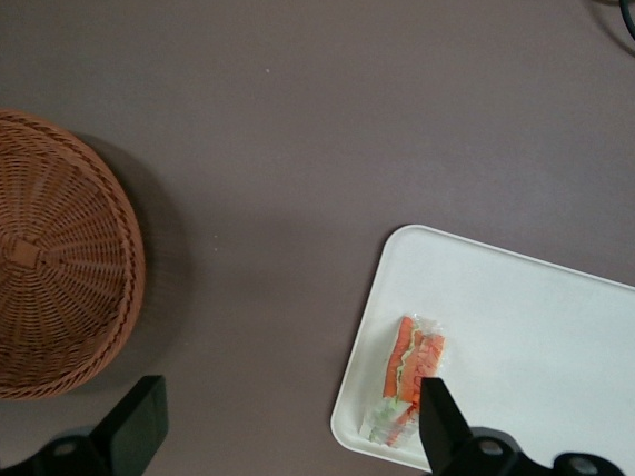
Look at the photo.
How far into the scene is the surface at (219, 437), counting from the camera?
approx. 50.2cm
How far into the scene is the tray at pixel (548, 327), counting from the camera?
approx. 45.8cm
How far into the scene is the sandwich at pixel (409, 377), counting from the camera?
approx. 39.3cm
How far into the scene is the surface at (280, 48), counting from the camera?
approx. 44.5cm
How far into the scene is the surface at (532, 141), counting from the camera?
approx. 43.9cm
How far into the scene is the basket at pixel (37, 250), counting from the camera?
approx. 46.7cm
